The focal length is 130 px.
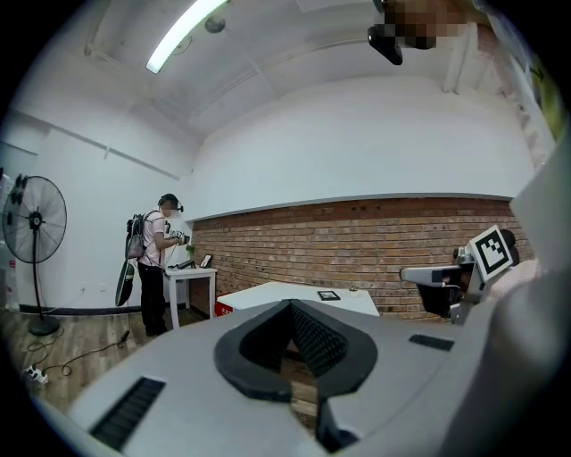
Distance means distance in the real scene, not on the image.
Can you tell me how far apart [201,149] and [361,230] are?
2.86 m

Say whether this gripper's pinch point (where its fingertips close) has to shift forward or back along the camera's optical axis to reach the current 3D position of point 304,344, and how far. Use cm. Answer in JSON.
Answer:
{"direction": "back", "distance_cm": 2.8}

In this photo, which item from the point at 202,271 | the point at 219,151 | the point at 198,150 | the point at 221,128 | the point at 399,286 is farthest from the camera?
the point at 198,150

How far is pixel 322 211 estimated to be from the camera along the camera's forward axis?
1.09 metres

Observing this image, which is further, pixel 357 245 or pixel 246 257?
pixel 246 257

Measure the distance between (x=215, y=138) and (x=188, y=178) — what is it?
817mm

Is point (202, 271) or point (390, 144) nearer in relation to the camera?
point (390, 144)

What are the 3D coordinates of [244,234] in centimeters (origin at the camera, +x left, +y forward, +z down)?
(45.9, 140.7, 4.5)

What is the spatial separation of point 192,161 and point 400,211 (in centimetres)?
300.3

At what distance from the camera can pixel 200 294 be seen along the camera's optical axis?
1.62 meters

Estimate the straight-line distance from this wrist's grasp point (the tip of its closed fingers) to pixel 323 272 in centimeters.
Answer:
97.6

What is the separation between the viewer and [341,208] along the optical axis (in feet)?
3.37

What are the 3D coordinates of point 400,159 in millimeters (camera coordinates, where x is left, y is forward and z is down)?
(-822, 742, -519)

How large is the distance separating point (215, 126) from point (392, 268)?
306.7 centimetres

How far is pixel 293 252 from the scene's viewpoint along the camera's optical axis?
1142 millimetres

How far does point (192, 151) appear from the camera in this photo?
6.335 feet

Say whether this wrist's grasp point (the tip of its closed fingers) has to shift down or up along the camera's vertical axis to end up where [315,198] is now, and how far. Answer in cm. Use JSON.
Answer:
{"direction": "up", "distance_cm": 29.1}

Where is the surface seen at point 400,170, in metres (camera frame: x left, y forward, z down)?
(-0.797, 0.739, -0.427)

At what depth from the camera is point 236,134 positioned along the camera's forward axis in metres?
1.59

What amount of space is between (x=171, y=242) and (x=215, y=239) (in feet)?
1.84

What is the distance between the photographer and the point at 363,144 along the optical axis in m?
0.87

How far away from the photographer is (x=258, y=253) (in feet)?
4.24

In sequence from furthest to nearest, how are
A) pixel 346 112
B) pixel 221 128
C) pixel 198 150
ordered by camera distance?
pixel 198 150
pixel 221 128
pixel 346 112

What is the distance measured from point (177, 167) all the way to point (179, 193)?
44.6 cm

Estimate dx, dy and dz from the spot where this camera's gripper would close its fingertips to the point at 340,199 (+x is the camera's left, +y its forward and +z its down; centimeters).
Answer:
(-38.5, 83.9, -28.2)

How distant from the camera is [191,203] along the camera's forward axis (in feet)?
5.87

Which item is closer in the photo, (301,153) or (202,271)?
(301,153)
